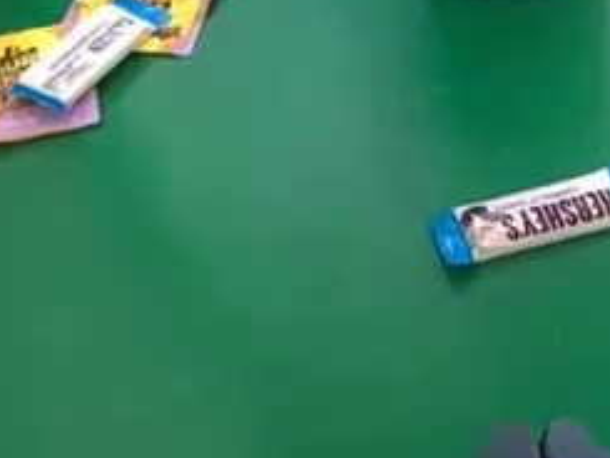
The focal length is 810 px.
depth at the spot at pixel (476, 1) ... 45.6 cm
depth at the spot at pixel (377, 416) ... 30.4 cm
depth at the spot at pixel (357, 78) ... 43.2 cm
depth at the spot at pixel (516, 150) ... 37.8 cm
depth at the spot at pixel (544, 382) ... 29.7 cm
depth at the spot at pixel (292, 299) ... 34.8 cm
